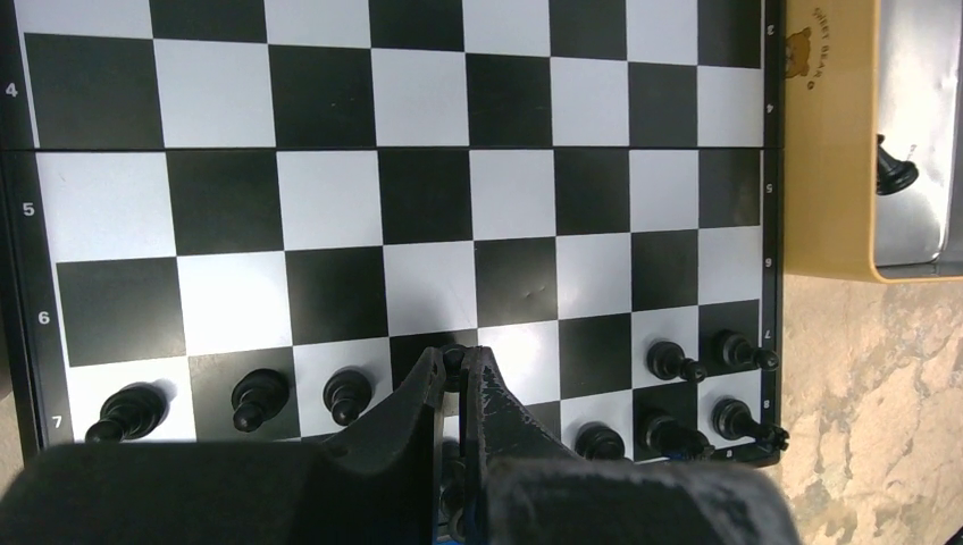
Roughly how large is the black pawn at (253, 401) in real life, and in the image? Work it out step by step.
Real size ≈ 2.0 cm
Edge pixels: (234, 421), (281, 375)
Apparent size = √((281 − 234)² + (421 − 375)²) = 66 px
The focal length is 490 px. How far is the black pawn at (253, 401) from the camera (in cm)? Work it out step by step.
Distance = focal length × real size / apparent size = 490 × 2.0 / 66 = 14.8 cm
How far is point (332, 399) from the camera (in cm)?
15.9
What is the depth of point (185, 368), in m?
0.152
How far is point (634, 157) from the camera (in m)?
0.187
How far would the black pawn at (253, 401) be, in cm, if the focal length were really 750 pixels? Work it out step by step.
Distance = focal length × real size / apparent size = 750 × 2.0 / 66 = 22.7 cm
